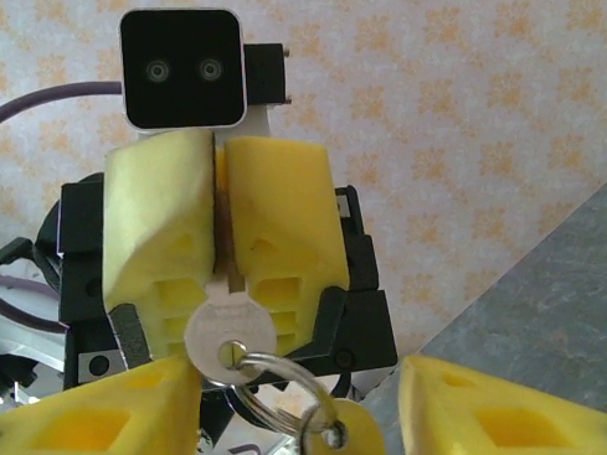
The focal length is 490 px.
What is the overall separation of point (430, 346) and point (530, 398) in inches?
23.93

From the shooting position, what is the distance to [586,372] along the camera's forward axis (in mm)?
415

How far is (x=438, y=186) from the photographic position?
2.276ft

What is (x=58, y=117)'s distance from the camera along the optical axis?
0.710m

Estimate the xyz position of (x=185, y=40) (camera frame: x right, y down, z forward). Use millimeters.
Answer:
(-38, -61, 154)

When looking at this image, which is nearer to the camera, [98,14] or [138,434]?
[138,434]

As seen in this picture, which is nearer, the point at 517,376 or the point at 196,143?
the point at 196,143

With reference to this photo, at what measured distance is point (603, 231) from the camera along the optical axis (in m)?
0.531

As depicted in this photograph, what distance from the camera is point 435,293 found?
73.1cm

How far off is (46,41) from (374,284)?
2.347ft

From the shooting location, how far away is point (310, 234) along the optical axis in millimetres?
91

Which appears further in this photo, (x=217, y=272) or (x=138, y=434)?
(x=217, y=272)

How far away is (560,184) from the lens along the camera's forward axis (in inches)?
26.82

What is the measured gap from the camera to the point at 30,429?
0.216 ft

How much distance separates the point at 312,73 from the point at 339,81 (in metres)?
0.040

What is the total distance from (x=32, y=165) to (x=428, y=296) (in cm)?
63.4

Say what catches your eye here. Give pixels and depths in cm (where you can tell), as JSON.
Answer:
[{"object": "silver key", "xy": [230, 339], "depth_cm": 9.4}, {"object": "keyring", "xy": [276, 379]}]

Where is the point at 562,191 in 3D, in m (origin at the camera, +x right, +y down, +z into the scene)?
(0.367, -0.051, 0.683)
